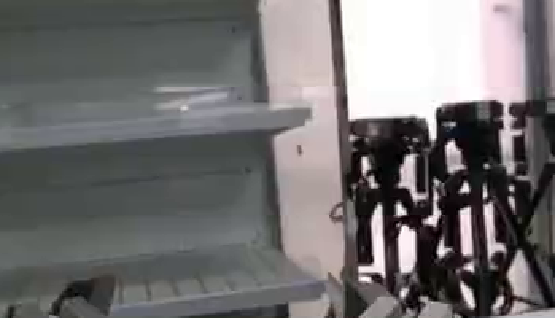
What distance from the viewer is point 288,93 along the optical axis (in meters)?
1.282

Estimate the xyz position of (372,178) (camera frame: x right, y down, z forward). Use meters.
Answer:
(0.226, 0.048, 1.345)

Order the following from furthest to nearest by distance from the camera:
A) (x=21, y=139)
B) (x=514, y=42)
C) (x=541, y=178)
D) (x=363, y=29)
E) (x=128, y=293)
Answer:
1. (x=514, y=42)
2. (x=363, y=29)
3. (x=541, y=178)
4. (x=128, y=293)
5. (x=21, y=139)

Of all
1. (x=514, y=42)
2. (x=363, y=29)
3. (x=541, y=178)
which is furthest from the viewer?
(x=514, y=42)

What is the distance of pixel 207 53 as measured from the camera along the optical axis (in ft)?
4.641

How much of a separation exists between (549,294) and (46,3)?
58.32 inches

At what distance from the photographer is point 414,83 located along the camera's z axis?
6.277 ft

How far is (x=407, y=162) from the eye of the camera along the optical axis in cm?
134.6

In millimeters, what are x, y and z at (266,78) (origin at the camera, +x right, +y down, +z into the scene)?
(-36, -223, 1468)

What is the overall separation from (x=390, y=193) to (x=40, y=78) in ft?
3.016

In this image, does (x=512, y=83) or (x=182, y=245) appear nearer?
(x=182, y=245)

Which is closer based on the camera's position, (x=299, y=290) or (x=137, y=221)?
(x=299, y=290)

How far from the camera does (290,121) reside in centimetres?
111.5

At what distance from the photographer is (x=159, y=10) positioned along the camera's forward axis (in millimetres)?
1358

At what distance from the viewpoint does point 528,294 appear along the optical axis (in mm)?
1654

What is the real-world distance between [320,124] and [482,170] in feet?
1.792

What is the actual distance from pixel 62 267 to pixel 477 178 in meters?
1.074

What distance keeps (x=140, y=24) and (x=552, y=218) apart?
4.433ft

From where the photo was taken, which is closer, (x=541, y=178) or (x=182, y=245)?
(x=182, y=245)

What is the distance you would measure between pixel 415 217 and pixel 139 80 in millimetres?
757

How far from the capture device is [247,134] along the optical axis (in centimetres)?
142.2

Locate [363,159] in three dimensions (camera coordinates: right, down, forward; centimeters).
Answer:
(20.6, 0.2, 136.5)

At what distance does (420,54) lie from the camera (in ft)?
6.305
